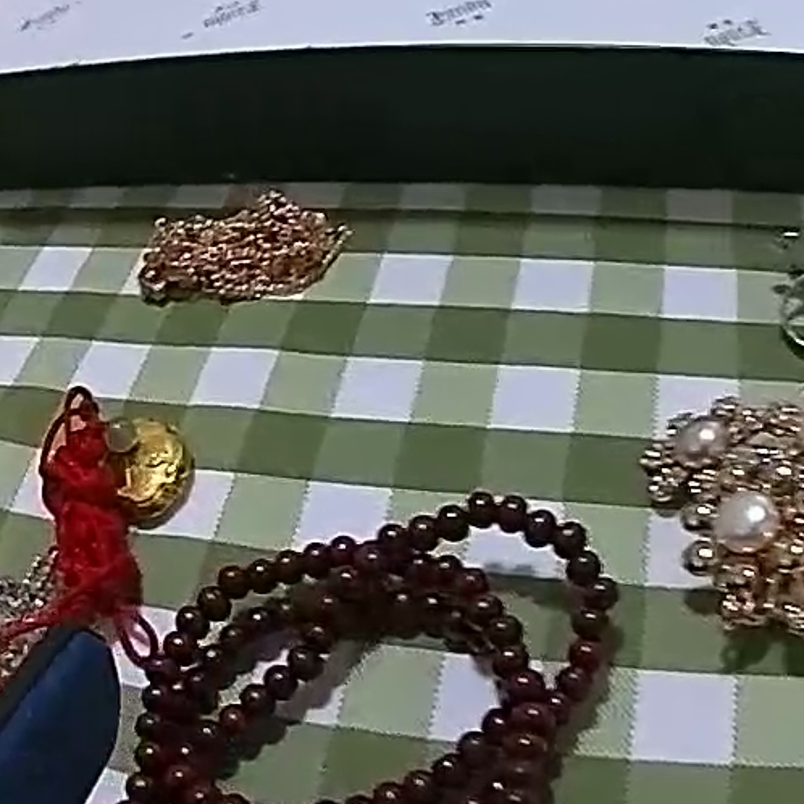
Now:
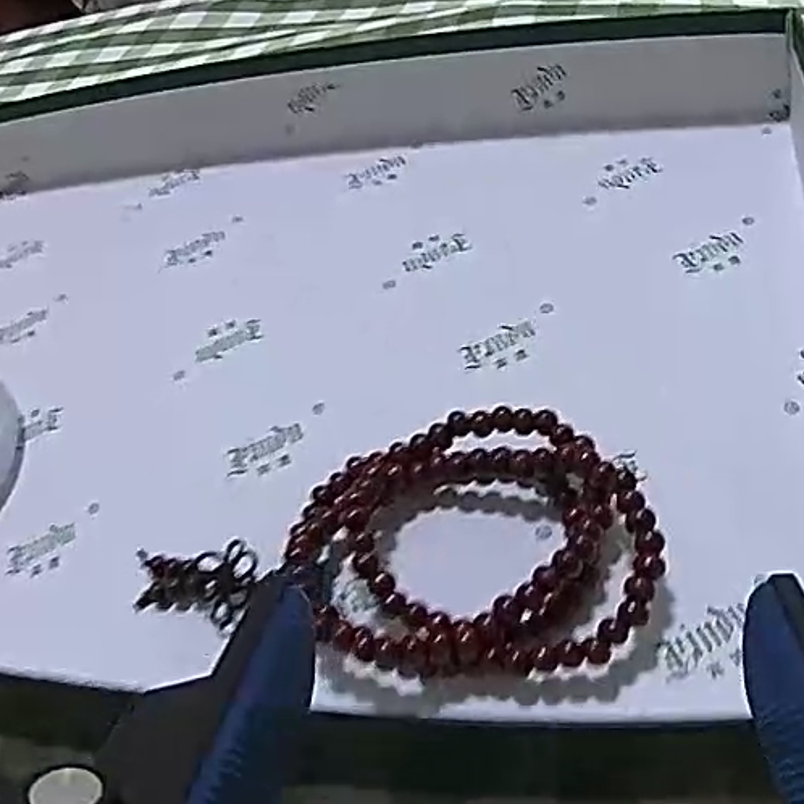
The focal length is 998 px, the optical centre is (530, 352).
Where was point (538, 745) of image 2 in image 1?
[743, 91]
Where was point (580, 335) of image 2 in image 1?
out of view
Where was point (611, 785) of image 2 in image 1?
[776, 171]
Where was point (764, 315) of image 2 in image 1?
out of view
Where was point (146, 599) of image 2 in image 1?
hidden
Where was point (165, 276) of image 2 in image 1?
out of view
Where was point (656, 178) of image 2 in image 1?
out of view
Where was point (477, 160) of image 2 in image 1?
out of view
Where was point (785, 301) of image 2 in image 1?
out of view
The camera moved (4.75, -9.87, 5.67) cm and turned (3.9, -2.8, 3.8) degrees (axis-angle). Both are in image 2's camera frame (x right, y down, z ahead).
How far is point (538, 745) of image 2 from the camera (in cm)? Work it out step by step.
Same point in image 1: (743, 91)
Lens distortion: too large to triangulate
Depth ≈ 13.6 cm
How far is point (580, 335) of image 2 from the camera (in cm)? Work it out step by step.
Same point in image 1: out of view, so can't triangulate
Depth ≈ 23.4 cm
